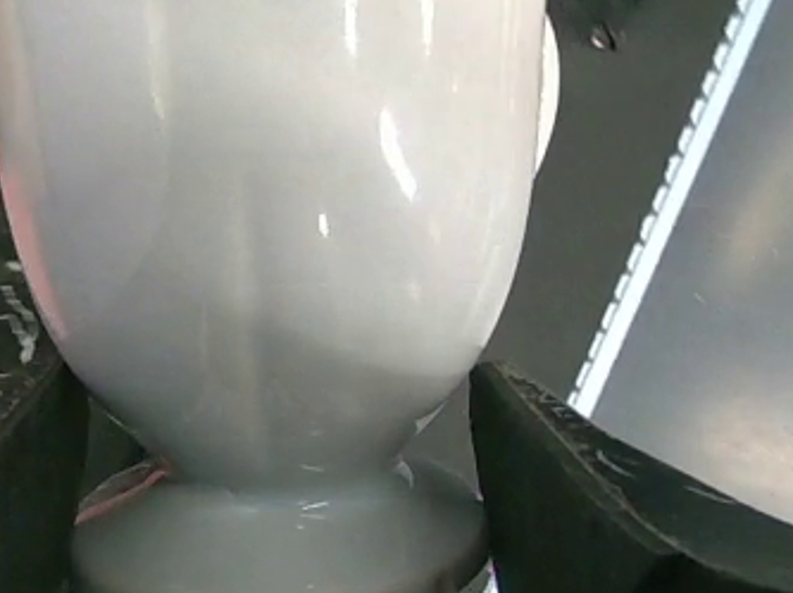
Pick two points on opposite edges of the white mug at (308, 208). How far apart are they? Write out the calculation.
Actual size ≈ 6.5 cm
Opposite edges: (25, 267), (536, 162)
Apparent size = √((536 − 25)² + (267 − 162)²) = 522 px
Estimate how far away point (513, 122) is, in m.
0.110
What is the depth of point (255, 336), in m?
0.103
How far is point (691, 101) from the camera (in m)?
0.322
